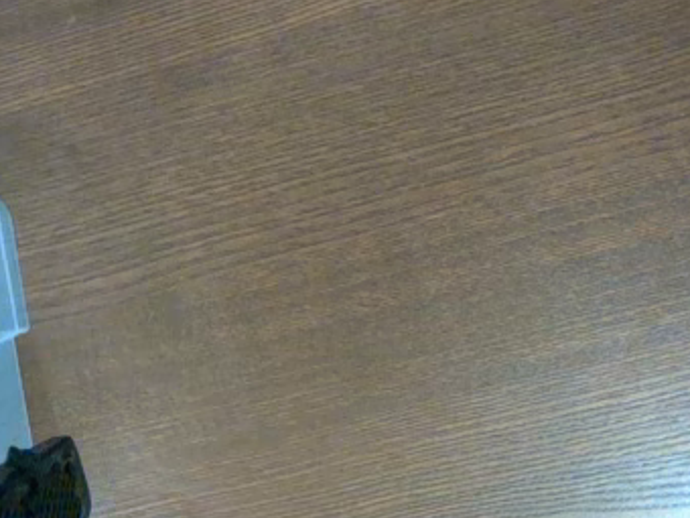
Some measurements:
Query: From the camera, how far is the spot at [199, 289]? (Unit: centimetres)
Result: 32.5 centimetres or so.
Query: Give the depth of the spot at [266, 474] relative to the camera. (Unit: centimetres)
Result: Somewhere near 32.1 centimetres.
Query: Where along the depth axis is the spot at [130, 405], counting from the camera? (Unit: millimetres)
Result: That's 331 millimetres.
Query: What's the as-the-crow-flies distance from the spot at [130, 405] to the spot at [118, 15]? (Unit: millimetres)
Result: Best guess: 192 millimetres.
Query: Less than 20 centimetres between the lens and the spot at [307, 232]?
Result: No.
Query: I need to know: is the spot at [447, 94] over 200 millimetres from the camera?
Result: Yes.
